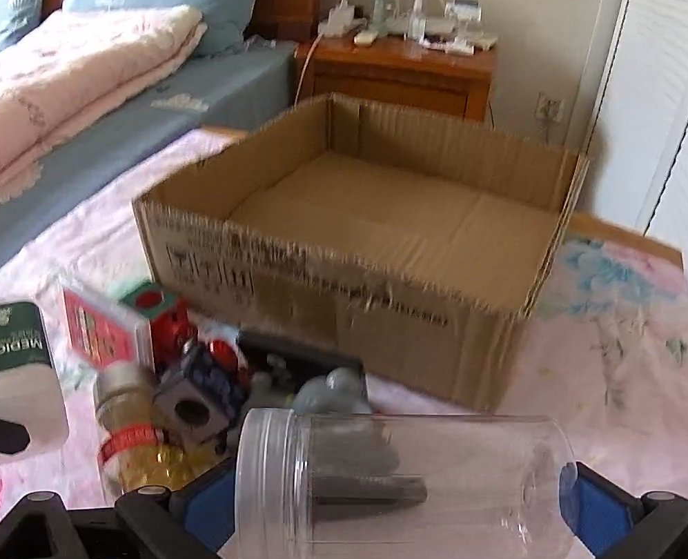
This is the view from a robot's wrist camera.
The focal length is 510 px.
* **the spot at (655,395) or the spot at (356,55) nearer camera:** spot at (655,395)
* **the spot at (79,34) or the spot at (317,364) nearer camera:** spot at (317,364)
* **the spot at (84,455) or the spot at (617,32) nearer camera:** spot at (84,455)
* **the spot at (484,94) depth value (centimeters):** 110.0
